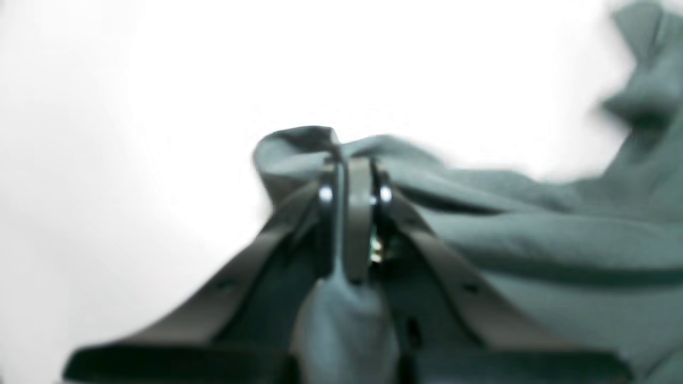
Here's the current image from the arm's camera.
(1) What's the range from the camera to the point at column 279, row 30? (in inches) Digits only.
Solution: 8.2
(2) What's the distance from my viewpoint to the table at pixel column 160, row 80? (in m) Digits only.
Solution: 0.203
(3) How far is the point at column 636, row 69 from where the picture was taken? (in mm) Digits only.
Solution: 217
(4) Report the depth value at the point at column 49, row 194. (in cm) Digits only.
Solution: 19.5
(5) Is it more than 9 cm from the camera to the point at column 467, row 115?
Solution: yep
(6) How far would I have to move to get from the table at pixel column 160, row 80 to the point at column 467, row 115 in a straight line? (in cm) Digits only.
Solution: 22.0
